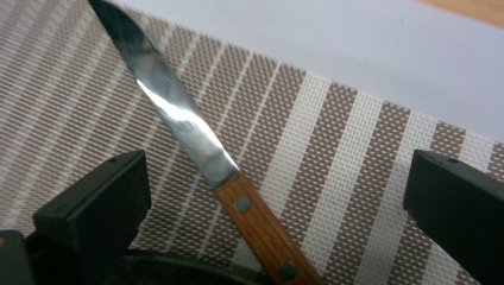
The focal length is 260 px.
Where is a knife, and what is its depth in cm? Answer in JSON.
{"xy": [281, 257], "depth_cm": 9.1}
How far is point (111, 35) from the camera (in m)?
0.114
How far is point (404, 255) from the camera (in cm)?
9.6
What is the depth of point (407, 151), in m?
0.102
